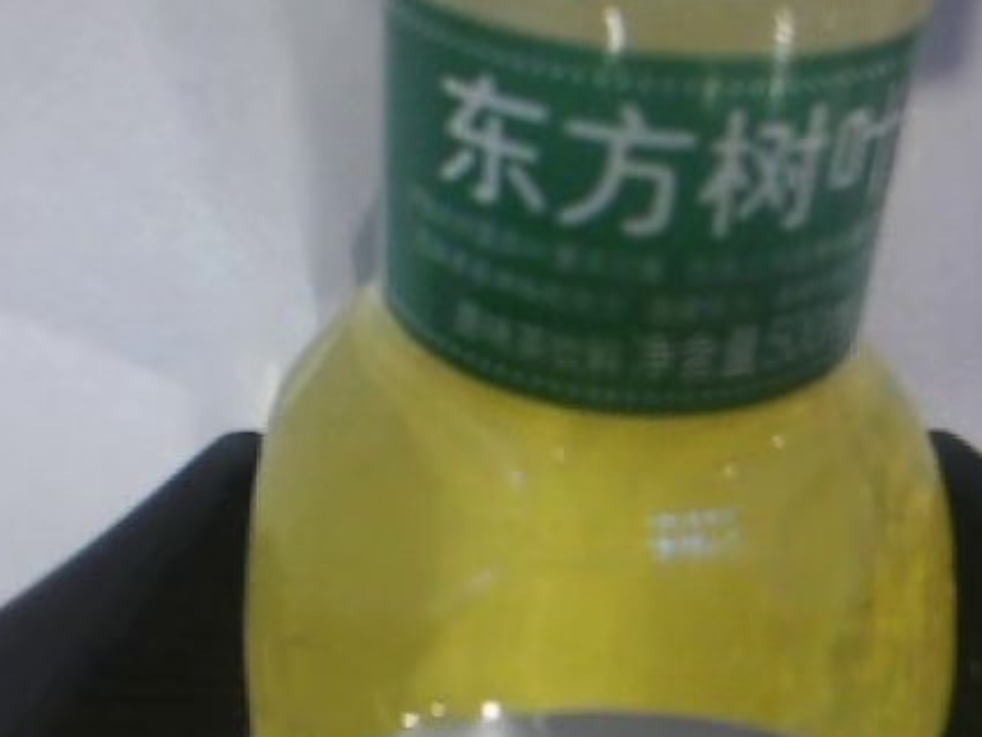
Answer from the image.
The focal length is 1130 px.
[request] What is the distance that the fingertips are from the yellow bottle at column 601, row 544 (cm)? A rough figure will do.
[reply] 4
